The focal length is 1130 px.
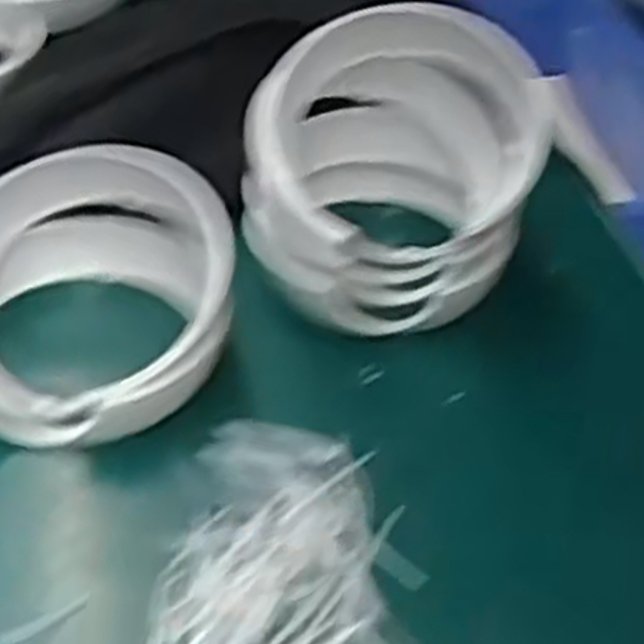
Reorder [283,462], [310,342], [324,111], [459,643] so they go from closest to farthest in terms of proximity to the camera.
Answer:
[459,643]
[283,462]
[310,342]
[324,111]

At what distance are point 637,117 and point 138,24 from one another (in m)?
0.76

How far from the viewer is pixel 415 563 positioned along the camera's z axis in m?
0.40

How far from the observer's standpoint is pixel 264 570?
39.3 cm

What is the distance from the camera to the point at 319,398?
46.2 cm

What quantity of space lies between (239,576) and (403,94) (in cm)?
25.1

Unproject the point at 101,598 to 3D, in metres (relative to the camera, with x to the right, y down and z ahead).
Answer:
(-0.076, 0.095, 0.388)

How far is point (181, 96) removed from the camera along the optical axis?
1.773 ft

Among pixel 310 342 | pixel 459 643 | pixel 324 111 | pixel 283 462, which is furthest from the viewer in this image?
pixel 324 111

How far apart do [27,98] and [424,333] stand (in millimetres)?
235

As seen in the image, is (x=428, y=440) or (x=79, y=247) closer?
(x=428, y=440)

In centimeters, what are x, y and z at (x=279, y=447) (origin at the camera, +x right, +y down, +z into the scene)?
(-1.7, 4.9, 44.1)

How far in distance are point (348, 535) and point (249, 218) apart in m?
0.16

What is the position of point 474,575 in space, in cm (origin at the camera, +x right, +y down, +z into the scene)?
(5.4, 9.0, 40.2)

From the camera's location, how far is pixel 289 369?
470 millimetres

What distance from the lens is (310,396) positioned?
46.2 cm

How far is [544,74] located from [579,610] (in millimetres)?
819

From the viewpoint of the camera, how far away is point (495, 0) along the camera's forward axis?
1049mm

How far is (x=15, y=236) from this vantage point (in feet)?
1.63

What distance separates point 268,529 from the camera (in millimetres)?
404

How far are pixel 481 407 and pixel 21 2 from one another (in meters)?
0.36

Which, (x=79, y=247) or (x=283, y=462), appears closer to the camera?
(x=283, y=462)
